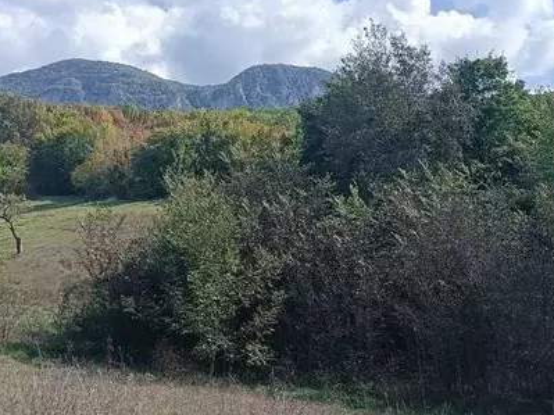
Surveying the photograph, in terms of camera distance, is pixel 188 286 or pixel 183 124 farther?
pixel 183 124

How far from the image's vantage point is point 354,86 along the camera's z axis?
21335 mm

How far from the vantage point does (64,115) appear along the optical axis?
257ft

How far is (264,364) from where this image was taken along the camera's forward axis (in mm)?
18502

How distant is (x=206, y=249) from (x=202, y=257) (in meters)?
0.21

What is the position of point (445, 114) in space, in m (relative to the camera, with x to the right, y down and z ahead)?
(4.01, -2.25, 20.75)

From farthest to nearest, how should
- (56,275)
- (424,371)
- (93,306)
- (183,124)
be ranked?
(183,124), (56,275), (93,306), (424,371)

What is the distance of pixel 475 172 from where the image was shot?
20.2 m

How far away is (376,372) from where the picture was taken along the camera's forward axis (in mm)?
17962

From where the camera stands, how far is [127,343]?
20.5 m

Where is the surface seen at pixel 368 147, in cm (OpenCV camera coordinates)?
(221, -146, 2095)

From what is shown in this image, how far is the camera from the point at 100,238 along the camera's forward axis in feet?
69.1

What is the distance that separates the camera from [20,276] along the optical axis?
34.6 m

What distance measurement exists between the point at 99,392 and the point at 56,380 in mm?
1122

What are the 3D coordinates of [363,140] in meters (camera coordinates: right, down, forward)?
(2.08, -1.64, 20.97)

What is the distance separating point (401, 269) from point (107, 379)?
271 inches

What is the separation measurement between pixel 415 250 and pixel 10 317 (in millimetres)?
10847

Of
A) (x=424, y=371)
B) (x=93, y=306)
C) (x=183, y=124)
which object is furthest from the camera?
(x=183, y=124)

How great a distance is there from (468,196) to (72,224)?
31825 millimetres

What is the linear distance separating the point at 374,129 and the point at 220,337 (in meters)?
6.44

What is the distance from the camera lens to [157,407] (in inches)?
427

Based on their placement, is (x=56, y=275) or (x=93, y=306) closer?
(x=93, y=306)
